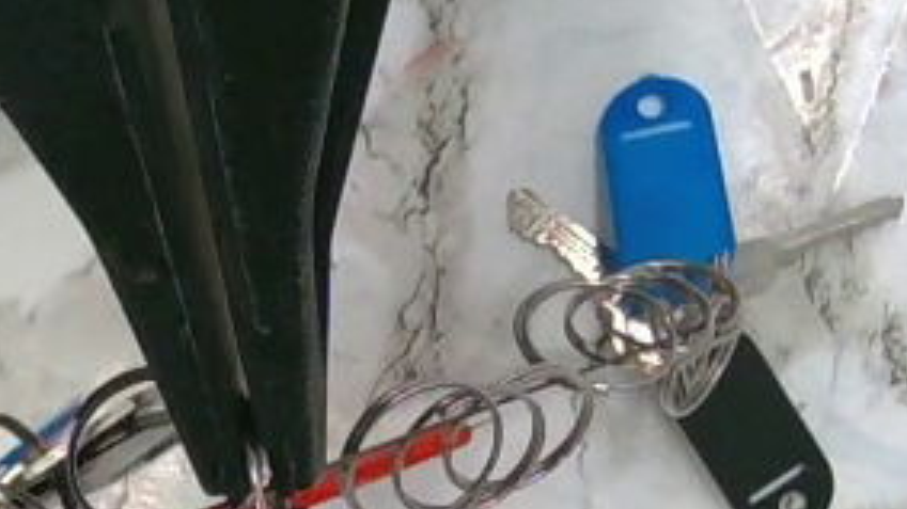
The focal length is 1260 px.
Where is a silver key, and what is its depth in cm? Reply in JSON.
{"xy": [764, 254], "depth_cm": 25.9}
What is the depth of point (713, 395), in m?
0.25
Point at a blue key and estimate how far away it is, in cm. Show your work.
Pixel: (658, 142)
Endpoints: (646, 77), (676, 260)
Span in pixels = √((676 - 646)² + (260 - 77)²) = 185 px
Physical span ≈ 3.9 cm
Depth = focal length · physical span / span in pixels = 1260 · 3.9 / 185 = 26.6 cm
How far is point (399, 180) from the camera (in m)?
0.27
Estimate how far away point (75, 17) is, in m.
0.10
